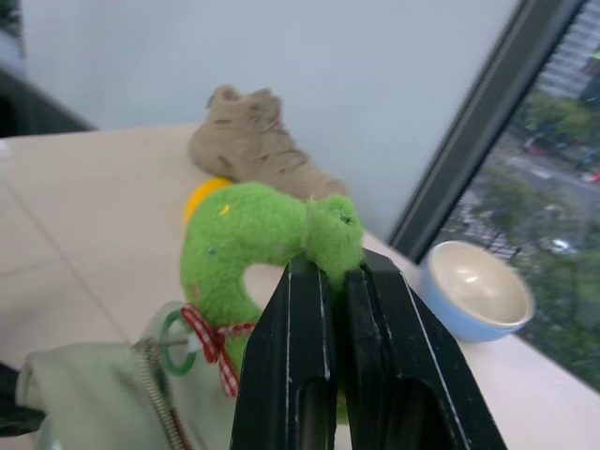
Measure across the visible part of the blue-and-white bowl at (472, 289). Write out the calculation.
Actual size ≈ 12.6 cm
Edges: (434, 246), (510, 332)
Apparent size = √((510 - 434)² + (332 - 246)²) = 115 px
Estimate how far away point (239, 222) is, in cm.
10.7
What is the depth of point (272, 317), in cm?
6.8
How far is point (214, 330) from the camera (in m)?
0.117
